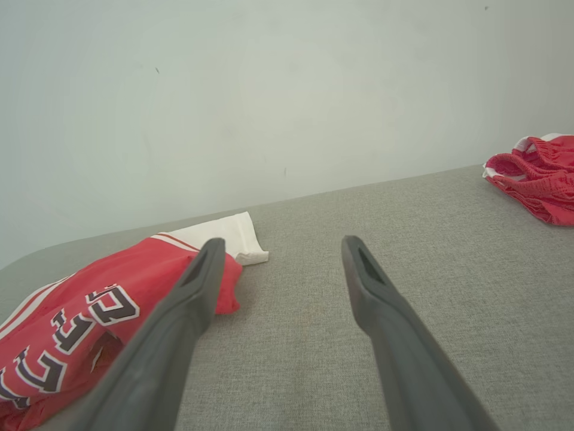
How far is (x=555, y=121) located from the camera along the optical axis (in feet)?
1.686

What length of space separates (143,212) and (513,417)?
752mm

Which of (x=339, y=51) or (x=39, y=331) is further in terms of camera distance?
(x=339, y=51)

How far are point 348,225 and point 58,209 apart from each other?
0.770 m

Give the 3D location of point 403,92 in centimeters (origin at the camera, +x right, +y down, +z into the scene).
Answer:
(21.2, -22.2, 53.7)

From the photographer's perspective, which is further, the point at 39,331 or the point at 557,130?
the point at 557,130

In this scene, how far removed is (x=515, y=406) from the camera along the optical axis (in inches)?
5.59

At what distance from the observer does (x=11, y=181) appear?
2.404 feet

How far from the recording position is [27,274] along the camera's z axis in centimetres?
46.8

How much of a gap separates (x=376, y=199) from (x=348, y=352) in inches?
9.47

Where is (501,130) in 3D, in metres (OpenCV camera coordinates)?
(0.398, -0.158, 0.535)

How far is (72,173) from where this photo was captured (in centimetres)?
69.8

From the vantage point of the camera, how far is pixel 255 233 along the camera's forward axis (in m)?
0.380

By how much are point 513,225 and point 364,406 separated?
22.2 cm

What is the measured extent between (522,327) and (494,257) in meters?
0.073

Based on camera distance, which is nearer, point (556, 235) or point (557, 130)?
point (556, 235)

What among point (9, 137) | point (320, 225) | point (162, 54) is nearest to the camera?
point (320, 225)

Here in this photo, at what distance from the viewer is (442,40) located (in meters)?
0.498

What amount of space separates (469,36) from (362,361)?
560 millimetres

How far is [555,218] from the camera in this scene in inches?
9.64

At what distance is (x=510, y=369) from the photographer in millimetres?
158

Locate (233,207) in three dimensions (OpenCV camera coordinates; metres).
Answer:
(-0.122, -0.018, 0.678)

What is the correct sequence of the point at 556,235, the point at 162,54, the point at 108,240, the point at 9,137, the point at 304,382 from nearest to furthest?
the point at 304,382, the point at 556,235, the point at 108,240, the point at 162,54, the point at 9,137
